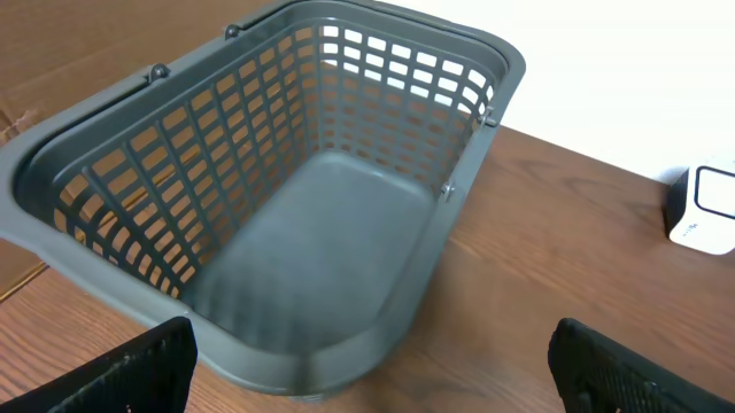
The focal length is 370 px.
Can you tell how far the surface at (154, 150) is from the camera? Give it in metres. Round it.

0.36 metres

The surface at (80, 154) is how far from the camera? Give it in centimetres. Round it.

30 centimetres

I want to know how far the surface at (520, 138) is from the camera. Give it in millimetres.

747 millimetres

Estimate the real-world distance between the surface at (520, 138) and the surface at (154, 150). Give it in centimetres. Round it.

65 centimetres

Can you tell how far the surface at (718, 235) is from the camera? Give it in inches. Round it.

22 inches

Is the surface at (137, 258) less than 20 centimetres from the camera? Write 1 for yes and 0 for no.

0

